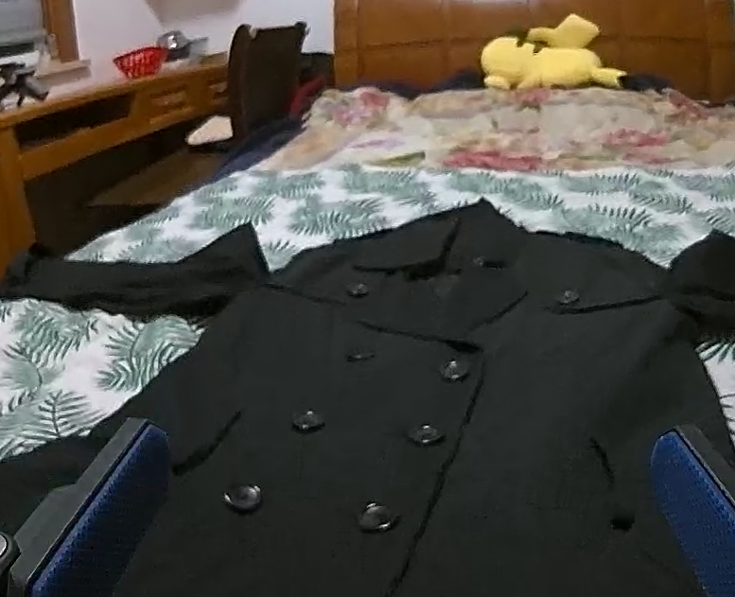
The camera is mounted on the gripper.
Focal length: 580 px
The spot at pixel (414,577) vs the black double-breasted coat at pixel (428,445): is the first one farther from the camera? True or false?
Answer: false
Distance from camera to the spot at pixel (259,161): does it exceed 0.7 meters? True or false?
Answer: true
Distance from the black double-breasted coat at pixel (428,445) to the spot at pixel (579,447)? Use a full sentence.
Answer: The 3D distance between the spot at pixel (579,447) and the black double-breasted coat at pixel (428,445) comes to 10.0 centimeters.
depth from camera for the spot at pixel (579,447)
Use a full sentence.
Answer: Relative to the camera, the spot at pixel (579,447) sits at a depth of 34.7 centimeters.
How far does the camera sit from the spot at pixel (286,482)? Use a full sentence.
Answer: The spot at pixel (286,482) appears at a camera distance of 35.7 centimeters.
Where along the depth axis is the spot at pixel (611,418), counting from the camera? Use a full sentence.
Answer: The estimated depth of the spot at pixel (611,418) from the camera is 36.9 centimeters.
